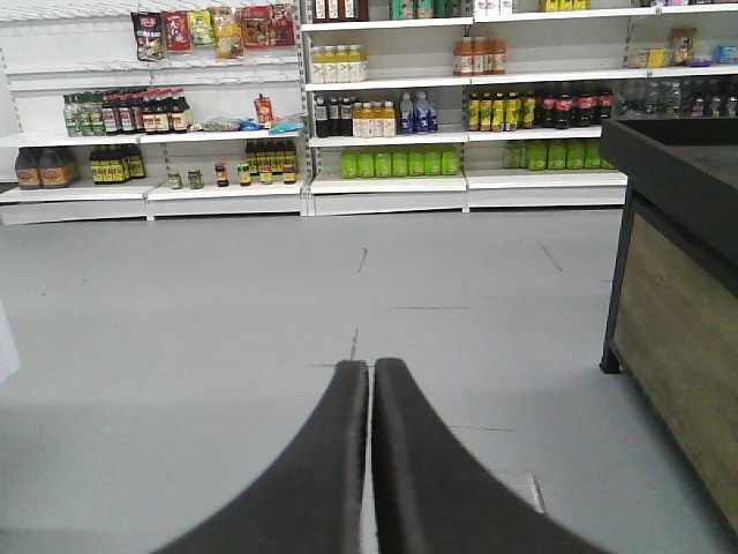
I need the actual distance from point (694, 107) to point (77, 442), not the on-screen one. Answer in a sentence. Measured point to point, point (694, 107) and point (77, 442) are 10.5 ft apart.
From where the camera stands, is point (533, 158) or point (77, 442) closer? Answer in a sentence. When point (533, 158) and point (77, 442) are compared by distance to the camera, the closer is point (77, 442).
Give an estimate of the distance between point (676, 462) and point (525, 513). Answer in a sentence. As the crow flies, point (676, 462) to point (525, 513) is 5.1 ft.
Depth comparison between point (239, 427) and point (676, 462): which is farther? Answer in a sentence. Between point (239, 427) and point (676, 462), the greater distance from the camera belongs to point (239, 427).
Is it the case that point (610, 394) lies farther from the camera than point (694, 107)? no
